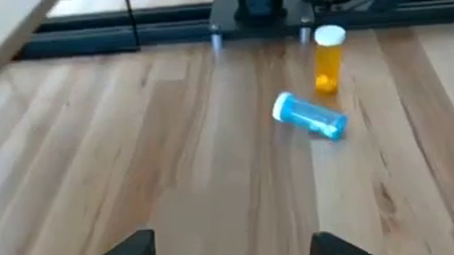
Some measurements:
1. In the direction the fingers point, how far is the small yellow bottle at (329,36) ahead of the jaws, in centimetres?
31.7 centimetres
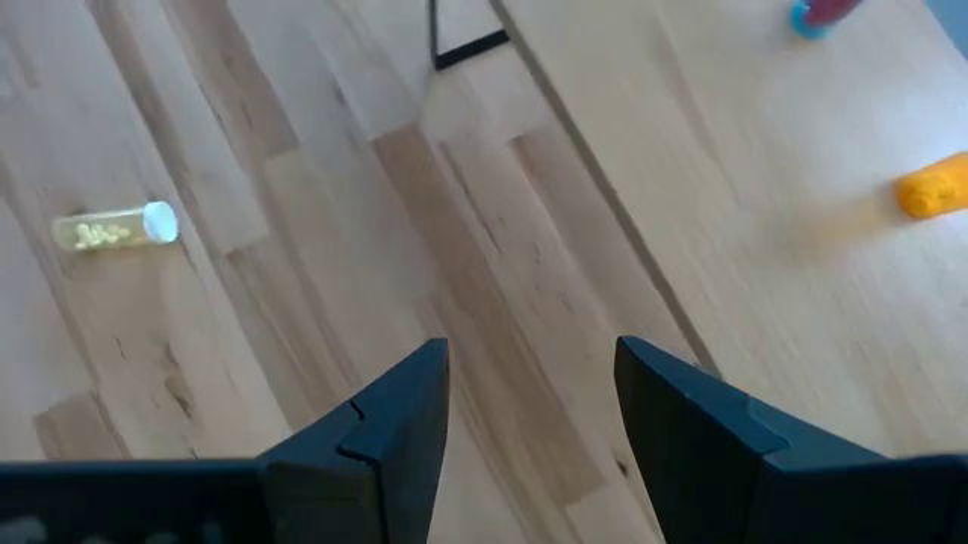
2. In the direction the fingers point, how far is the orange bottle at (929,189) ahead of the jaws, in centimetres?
11.6 centimetres
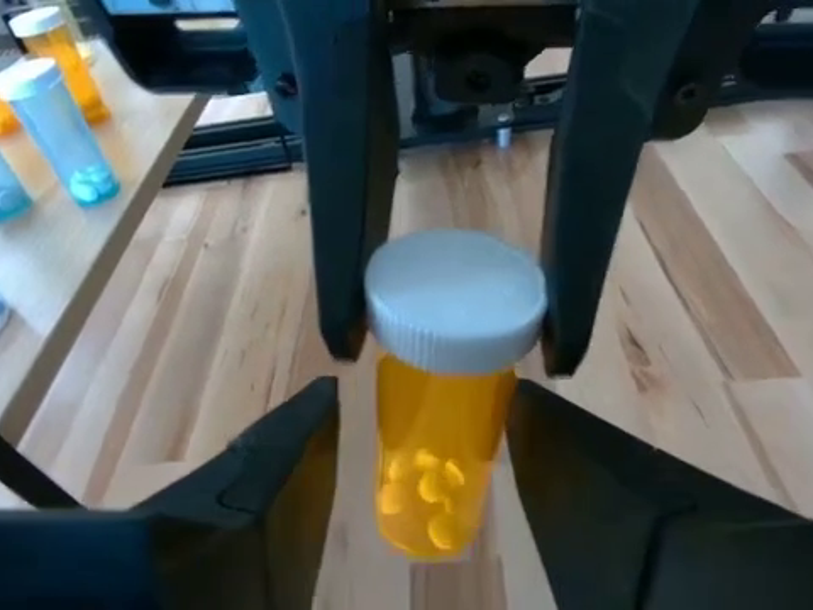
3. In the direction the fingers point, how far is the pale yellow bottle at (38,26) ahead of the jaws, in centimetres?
23.3 centimetres
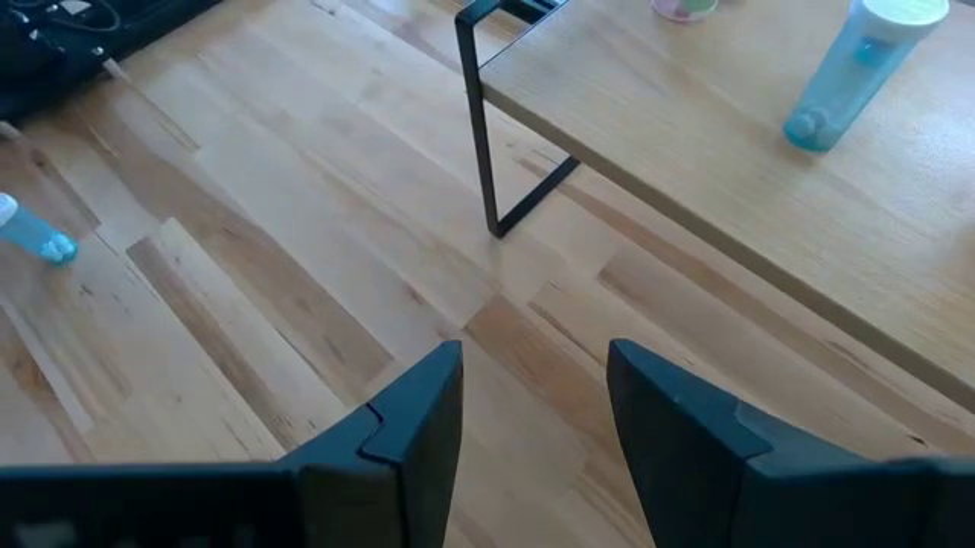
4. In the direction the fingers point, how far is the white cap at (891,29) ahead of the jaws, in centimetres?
8.3 centimetres
